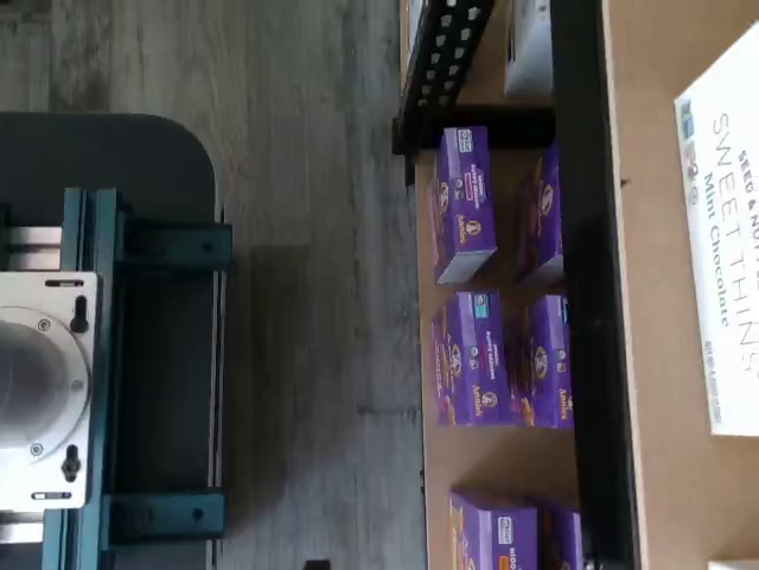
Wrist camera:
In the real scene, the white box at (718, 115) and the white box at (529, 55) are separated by 67.0 centimeters, point to point.
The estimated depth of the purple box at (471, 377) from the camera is 72.8 centimeters.
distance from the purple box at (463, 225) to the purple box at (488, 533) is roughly 31.2 centimeters
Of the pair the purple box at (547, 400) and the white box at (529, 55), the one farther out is the white box.
